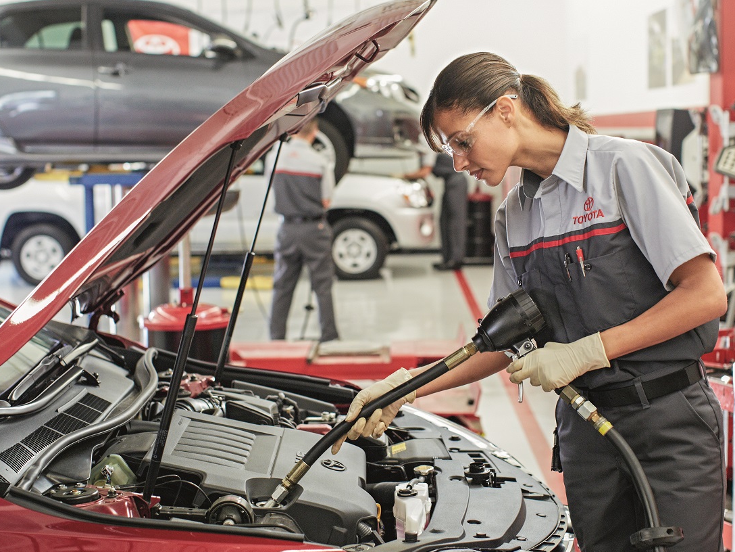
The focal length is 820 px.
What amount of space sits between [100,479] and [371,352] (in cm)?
258

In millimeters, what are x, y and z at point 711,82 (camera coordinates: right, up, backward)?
(2183, 1223, -5157)

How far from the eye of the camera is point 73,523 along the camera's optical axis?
1.36 metres

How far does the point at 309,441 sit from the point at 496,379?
13.0 ft

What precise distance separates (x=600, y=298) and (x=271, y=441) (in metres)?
0.79

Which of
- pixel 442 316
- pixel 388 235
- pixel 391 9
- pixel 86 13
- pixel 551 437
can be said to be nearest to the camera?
pixel 391 9

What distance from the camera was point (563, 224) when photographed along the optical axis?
66.8 inches

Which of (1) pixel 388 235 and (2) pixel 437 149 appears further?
(1) pixel 388 235

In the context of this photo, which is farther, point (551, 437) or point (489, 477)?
point (551, 437)

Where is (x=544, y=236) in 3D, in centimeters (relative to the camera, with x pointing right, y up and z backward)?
(37, 8, -173)

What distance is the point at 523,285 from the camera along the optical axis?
70.4 inches

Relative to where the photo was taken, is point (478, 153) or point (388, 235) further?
point (388, 235)

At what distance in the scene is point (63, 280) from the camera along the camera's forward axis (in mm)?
1422

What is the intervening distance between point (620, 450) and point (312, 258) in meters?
4.73

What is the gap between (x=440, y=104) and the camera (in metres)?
1.66

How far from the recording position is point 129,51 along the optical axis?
5.70 m

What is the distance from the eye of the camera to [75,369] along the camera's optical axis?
198 centimetres

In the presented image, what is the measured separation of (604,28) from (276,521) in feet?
32.4

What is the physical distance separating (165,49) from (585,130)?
8266 mm

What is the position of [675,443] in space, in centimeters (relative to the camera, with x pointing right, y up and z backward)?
(61, -33, -163)

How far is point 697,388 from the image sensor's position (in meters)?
1.67

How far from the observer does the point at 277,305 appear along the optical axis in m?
6.13

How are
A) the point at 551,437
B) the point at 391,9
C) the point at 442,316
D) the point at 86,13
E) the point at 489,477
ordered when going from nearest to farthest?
1. the point at 391,9
2. the point at 489,477
3. the point at 551,437
4. the point at 86,13
5. the point at 442,316
